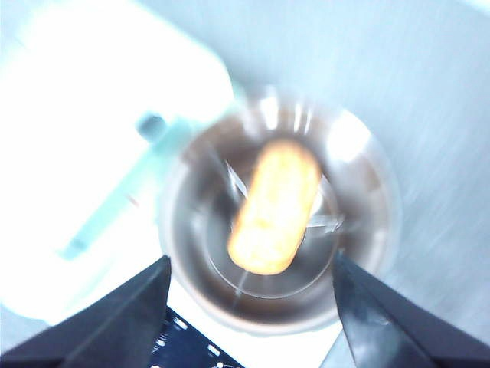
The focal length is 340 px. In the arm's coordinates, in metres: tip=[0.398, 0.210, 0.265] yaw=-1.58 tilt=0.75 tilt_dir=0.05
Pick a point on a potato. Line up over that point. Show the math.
Potato: pixel (276, 205)
Going straight down, the gripper lands at: (260, 295)
Error right in the image ≈ 0.012 m
Error up in the image ≈ 0.051 m
Image right, in the arm's axes = (cos(yaw), sin(yaw)) = (cos(-1.58), sin(-1.58)) = (-0.009, -1.000)
Image up, in the arm's axes = (-sin(yaw), cos(yaw)) = (1.000, -0.009)
Move = error right * image right + error up * image up = 0.012 * (-0.009, -1.000) + 0.051 * (1.000, -0.009) = (0.051, -0.012) m
Goal = tip + move = (0.398, 0.210) + (0.051, -0.012) = (0.449, 0.198) m
Distance to move = sqrt(0.051^2 + (-0.012)^2) = 0.052 m
Lined up already (within 0.02 m)? 0.052 >= 0.02, so no
